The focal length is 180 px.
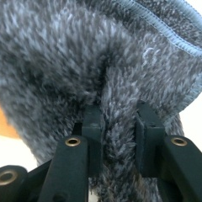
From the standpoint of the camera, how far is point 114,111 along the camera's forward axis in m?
0.083

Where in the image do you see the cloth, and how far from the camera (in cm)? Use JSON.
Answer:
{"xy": [68, 54], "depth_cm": 7.9}

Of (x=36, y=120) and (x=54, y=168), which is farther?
(x=36, y=120)

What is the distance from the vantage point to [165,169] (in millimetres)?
69

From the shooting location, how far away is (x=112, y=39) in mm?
79

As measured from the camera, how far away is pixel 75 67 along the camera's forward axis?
0.082m

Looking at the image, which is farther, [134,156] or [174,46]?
[174,46]

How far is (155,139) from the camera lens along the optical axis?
0.242 feet

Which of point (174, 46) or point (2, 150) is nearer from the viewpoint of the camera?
point (174, 46)

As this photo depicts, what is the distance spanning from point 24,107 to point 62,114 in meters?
0.018

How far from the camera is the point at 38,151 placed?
93mm

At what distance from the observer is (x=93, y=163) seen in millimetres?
76

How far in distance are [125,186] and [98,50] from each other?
0.207ft

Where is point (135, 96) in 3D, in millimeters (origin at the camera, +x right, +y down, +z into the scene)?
(16, -2, 86)

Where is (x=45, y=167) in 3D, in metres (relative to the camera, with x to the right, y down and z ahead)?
(-0.021, 0.025, 0.067)

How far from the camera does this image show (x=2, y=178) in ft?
0.186

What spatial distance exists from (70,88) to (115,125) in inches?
1.09

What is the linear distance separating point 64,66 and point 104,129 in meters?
0.033
